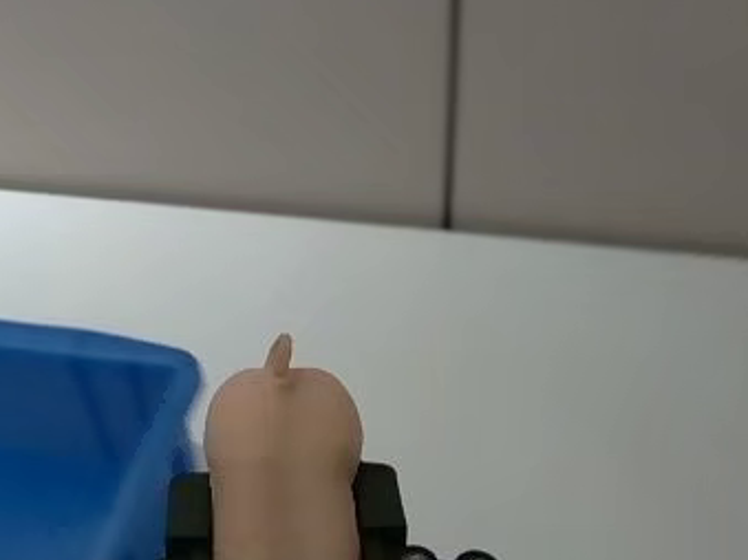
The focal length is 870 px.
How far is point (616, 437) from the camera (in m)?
0.362
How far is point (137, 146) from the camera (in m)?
0.514
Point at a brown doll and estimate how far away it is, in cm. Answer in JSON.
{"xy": [283, 424], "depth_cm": 16.5}
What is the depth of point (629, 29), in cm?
38.7
